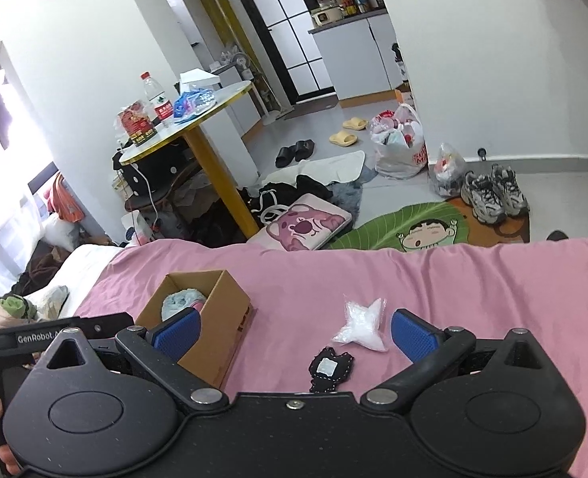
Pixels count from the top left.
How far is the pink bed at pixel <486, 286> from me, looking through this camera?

32.0 centimetres

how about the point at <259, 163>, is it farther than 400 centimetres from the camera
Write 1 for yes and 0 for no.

0

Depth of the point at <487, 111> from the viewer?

95.2 centimetres

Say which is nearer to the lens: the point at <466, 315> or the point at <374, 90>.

the point at <466, 315>

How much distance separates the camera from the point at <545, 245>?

31.5 centimetres

